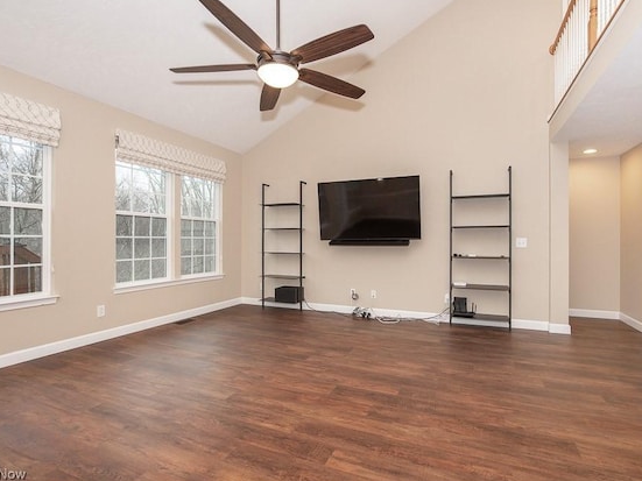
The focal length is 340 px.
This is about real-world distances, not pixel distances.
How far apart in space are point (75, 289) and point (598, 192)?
687 cm

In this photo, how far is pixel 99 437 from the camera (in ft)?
6.57

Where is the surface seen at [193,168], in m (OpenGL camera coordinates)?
(-1.86, 1.07, -5.06)

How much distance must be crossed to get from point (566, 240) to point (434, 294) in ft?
5.80

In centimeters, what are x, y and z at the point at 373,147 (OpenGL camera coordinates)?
(81, 143, -515)

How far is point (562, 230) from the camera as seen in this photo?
13.5 feet

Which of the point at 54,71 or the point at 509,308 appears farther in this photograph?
the point at 509,308

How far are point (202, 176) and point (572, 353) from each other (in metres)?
5.23

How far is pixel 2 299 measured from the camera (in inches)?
124

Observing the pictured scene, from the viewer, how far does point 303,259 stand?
222 inches

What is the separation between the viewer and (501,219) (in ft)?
14.5

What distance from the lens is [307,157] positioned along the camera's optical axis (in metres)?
5.59

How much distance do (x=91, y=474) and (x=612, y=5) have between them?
4416 mm

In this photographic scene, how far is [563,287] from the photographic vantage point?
4.10m

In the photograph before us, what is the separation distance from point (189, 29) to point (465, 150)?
3.63 meters

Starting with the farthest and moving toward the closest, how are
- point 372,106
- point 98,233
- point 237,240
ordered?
1. point 237,240
2. point 372,106
3. point 98,233

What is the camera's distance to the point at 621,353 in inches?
132

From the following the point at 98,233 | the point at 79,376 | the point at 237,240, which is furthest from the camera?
the point at 237,240

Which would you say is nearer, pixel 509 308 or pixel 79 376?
pixel 79 376

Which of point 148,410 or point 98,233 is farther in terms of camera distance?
point 98,233

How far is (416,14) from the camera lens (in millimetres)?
4629

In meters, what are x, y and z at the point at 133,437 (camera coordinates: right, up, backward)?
(-1.08, -1.14, -2.00)

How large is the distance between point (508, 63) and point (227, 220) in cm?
477
